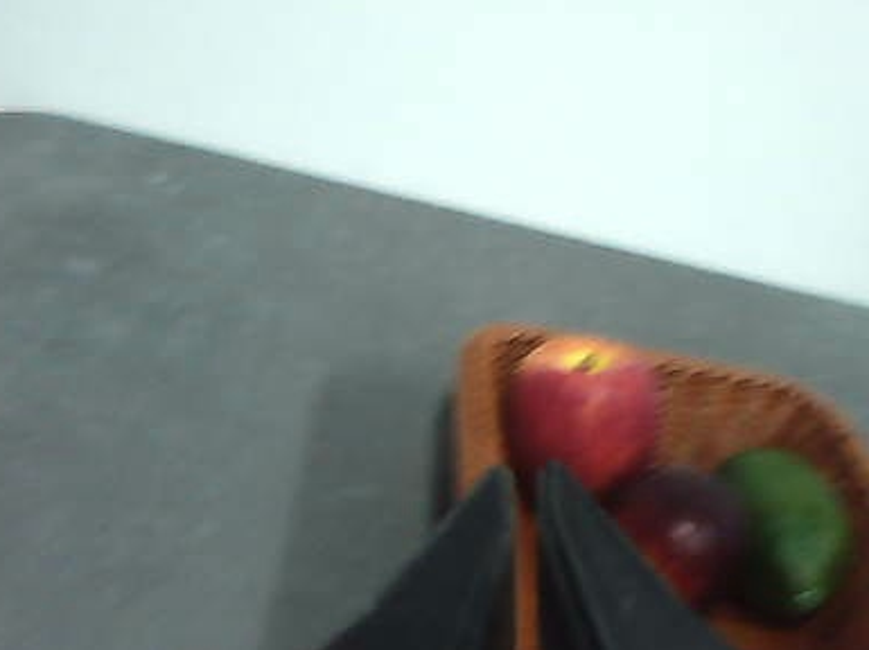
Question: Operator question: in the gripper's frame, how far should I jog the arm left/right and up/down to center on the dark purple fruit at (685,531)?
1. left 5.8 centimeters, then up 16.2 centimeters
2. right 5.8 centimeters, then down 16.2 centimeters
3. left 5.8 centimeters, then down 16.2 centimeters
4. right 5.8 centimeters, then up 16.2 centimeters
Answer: 2. right 5.8 centimeters, then down 16.2 centimeters

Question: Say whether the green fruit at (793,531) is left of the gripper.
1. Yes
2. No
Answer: 2. No

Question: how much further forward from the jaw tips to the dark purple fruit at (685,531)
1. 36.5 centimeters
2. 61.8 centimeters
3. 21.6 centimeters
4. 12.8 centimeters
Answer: 3. 21.6 centimeters

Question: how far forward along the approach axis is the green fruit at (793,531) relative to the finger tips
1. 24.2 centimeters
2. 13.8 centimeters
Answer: 1. 24.2 centimeters

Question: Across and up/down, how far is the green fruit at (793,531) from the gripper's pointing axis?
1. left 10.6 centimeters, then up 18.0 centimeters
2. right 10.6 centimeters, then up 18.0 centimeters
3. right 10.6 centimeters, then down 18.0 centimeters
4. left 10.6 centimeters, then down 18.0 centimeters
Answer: 3. right 10.6 centimeters, then down 18.0 centimeters

